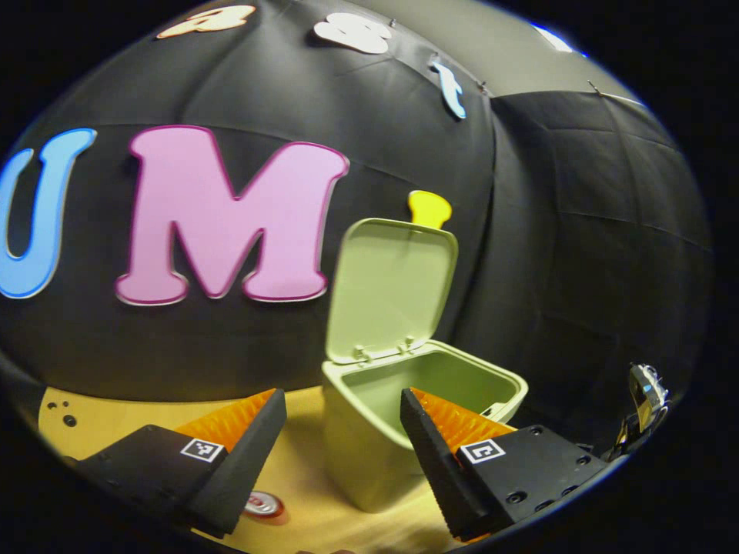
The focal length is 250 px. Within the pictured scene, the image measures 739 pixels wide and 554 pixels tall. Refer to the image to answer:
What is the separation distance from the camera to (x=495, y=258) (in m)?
0.767

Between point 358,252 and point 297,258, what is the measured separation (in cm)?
18.7

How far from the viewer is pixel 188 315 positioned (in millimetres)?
313

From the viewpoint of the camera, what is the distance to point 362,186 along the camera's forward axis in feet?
1.469

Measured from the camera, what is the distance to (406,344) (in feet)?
1.107

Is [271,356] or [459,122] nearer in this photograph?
[271,356]

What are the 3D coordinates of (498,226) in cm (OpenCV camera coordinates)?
(44.8, -19.9, 75.7)

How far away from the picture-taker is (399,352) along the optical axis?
0.329 m

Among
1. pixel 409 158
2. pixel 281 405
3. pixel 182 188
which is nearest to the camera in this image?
pixel 281 405

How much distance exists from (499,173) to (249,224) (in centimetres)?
84.0

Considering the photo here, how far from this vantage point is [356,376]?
0.903ft

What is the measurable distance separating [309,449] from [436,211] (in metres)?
0.663

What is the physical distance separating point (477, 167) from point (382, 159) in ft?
1.385

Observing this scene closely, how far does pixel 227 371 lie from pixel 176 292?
7.99 inches

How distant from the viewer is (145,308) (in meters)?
0.261

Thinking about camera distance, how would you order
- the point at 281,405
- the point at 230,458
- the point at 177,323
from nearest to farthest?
the point at 230,458 < the point at 281,405 < the point at 177,323

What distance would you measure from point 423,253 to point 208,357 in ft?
1.338

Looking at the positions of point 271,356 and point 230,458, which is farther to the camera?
point 271,356

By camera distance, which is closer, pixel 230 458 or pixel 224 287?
pixel 230 458

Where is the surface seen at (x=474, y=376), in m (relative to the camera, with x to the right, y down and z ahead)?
(0.149, 0.153, 0.295)

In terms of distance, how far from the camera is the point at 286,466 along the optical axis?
29.4 cm

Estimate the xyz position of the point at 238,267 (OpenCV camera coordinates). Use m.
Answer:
(-0.204, -0.019, 0.347)

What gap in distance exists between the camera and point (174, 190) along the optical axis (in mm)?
250
